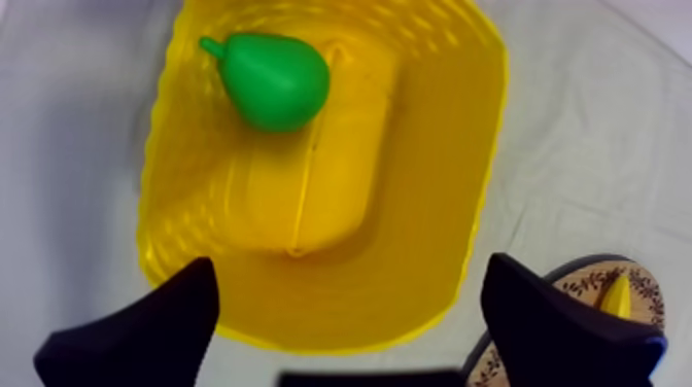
To grasp the pear, what opening width is needed? Tell me briefly. Approximately 69 mm.
